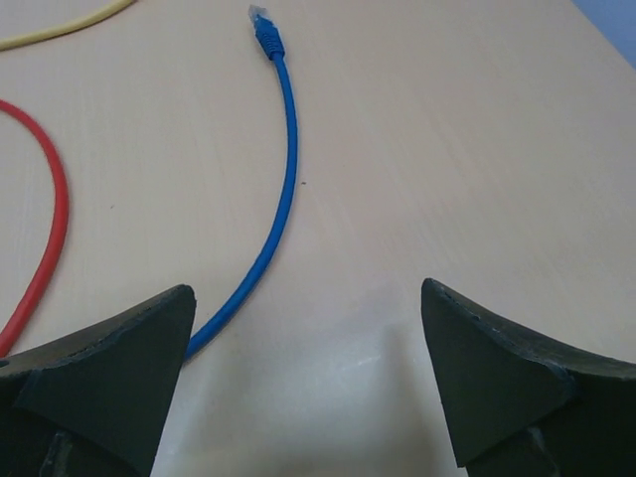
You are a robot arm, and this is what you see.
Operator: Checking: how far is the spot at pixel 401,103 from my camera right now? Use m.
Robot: 0.244 m
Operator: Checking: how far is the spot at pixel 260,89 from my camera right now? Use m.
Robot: 0.246 m
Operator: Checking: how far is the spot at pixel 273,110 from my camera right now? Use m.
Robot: 0.238 m
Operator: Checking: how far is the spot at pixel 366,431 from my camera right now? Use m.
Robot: 0.160 m
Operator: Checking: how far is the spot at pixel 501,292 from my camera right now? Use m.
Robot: 0.189 m
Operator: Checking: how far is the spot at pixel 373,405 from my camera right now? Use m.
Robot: 0.165 m
